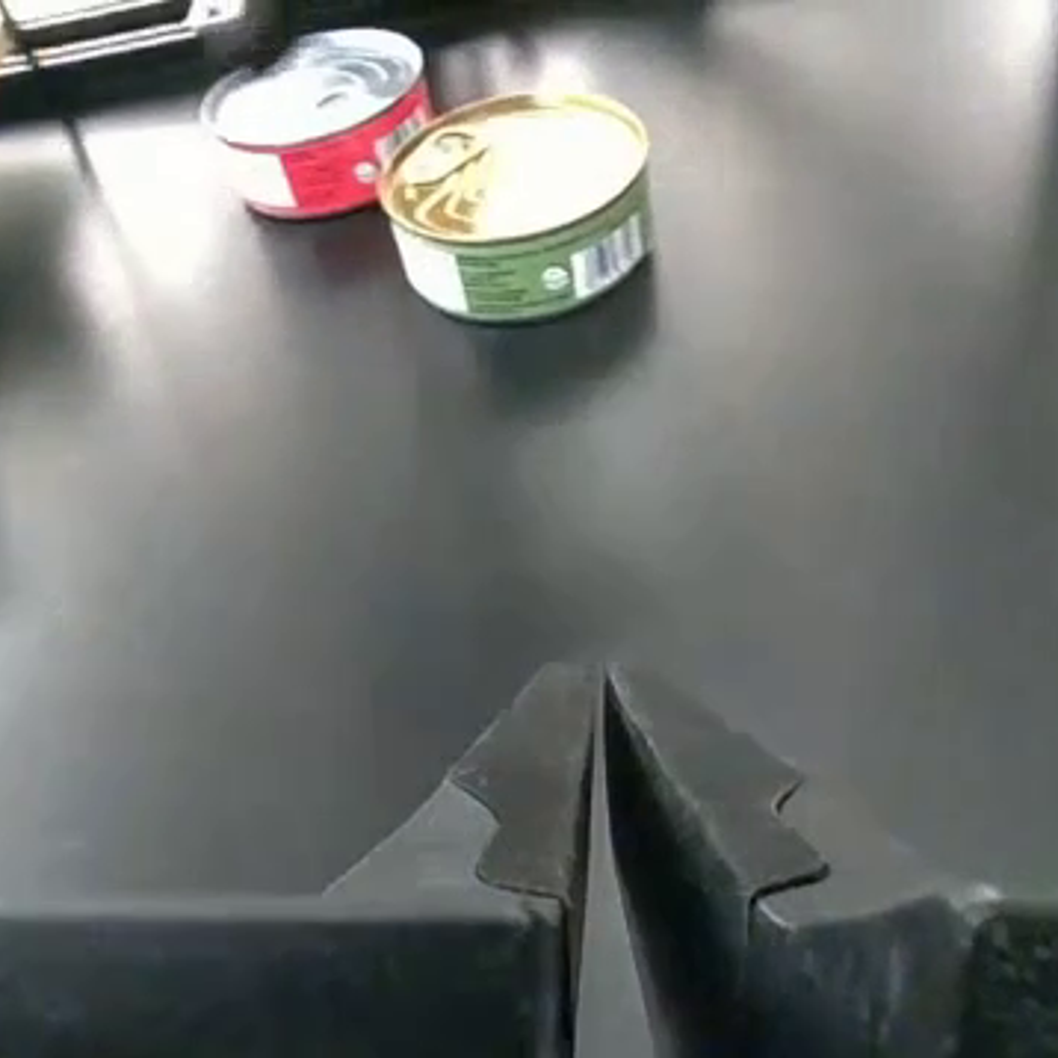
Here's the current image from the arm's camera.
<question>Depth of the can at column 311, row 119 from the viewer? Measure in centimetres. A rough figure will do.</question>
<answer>34 cm</answer>
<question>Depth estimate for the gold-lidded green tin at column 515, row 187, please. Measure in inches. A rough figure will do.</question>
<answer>12 in</answer>
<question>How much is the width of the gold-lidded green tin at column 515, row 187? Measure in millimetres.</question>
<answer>79 mm</answer>
